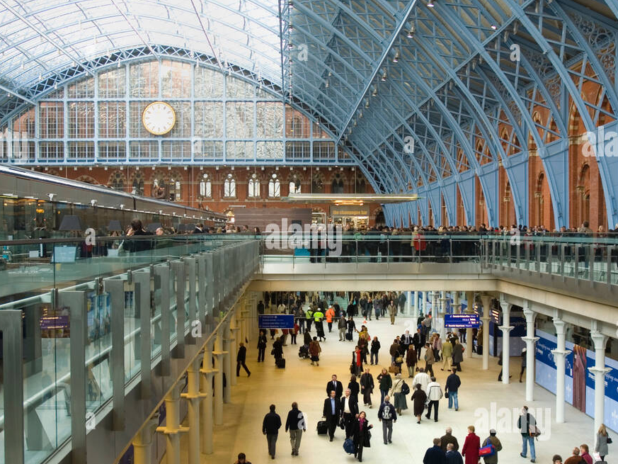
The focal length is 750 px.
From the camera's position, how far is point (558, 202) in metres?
30.3

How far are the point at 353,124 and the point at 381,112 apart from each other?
7884 mm

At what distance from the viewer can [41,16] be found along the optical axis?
5721 centimetres

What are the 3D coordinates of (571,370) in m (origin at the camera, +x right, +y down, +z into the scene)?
(8.34, 4.38, 23.68)

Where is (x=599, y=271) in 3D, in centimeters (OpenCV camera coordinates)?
(649, 89, 1676)

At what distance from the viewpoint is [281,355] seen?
1165 inches

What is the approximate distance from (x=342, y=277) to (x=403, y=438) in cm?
1179

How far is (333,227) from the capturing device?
35.1m

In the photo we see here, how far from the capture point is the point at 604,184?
81.5ft

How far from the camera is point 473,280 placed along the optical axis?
2936 centimetres

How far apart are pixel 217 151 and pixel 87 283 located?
66583mm

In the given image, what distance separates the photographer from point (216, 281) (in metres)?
13.5

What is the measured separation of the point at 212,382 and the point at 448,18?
18.1 meters

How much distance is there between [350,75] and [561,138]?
2218 cm

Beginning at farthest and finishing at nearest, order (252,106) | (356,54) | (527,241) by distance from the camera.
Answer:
(252,106), (356,54), (527,241)

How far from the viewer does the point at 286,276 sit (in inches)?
1203

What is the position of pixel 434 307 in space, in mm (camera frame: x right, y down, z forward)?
(6861, 4154, 40952)

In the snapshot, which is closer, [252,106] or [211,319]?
[211,319]

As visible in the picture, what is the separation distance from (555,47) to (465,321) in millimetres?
11441

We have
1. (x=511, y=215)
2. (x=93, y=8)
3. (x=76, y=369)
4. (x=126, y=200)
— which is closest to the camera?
(x=76, y=369)

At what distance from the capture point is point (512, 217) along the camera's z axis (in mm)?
38255

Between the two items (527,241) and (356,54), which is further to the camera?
(356,54)

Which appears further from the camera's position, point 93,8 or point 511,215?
point 93,8
